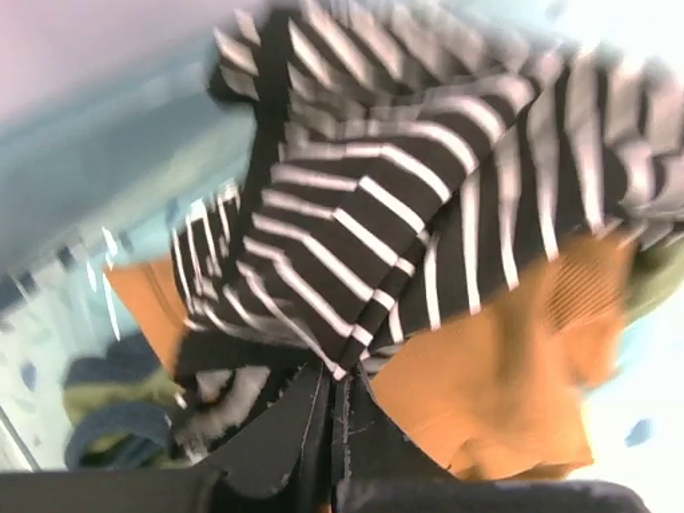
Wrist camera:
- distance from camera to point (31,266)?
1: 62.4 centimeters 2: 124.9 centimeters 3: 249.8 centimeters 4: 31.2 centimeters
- 4: 31.2 centimeters
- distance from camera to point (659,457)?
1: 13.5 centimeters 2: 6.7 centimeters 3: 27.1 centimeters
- 3: 27.1 centimeters
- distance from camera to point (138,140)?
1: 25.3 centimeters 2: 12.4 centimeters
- 1: 25.3 centimeters
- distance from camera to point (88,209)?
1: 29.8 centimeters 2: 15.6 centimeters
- 1: 29.8 centimeters
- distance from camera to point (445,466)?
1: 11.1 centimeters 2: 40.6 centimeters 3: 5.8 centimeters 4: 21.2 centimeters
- 4: 21.2 centimeters
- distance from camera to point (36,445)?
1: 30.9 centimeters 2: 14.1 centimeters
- 1: 30.9 centimeters
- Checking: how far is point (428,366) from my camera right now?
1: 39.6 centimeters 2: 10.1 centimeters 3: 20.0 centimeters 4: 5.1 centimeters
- 3: 20.0 centimeters
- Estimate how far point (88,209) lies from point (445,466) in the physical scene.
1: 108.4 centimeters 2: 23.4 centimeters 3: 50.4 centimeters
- 2: 23.4 centimeters
